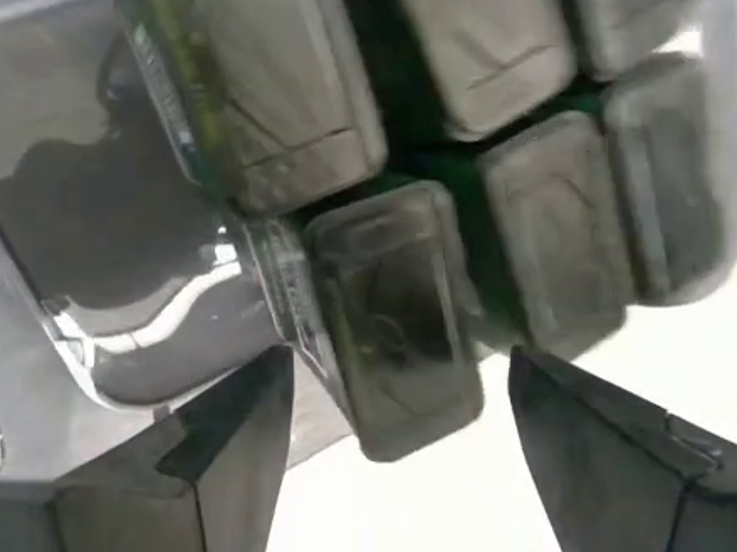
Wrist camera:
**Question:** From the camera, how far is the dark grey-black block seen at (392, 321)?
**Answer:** About 11 cm.

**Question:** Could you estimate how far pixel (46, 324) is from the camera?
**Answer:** About 16 cm.

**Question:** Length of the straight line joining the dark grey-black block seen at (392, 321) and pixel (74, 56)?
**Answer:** About 12 cm.

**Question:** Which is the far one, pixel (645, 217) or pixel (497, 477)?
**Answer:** Pixel (497, 477).

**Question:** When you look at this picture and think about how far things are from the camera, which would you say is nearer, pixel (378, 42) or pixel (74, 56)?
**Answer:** Pixel (378, 42).

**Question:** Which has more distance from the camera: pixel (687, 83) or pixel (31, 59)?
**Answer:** Pixel (31, 59).

